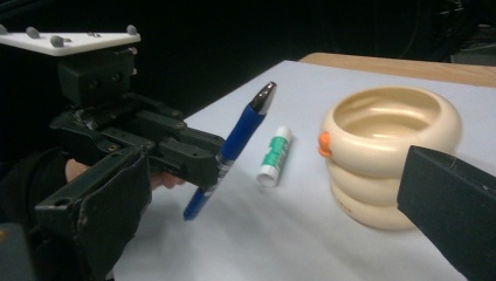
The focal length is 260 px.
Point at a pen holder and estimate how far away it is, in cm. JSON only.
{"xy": [390, 118], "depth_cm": 25.0}
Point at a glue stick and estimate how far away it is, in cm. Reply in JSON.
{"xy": [274, 158], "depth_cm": 32.1}
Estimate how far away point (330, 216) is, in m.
0.257
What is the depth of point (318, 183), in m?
0.296
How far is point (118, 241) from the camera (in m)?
0.069
